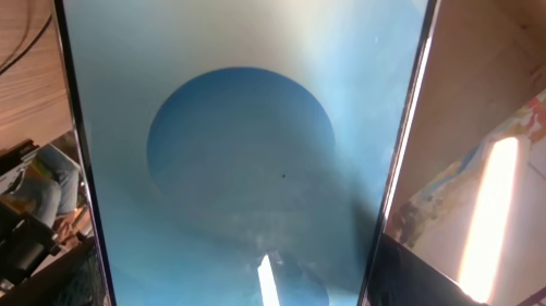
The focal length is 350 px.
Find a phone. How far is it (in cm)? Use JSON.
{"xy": [244, 36], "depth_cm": 7.1}
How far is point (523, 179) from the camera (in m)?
2.00
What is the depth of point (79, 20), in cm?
7.0
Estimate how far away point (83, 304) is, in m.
0.08
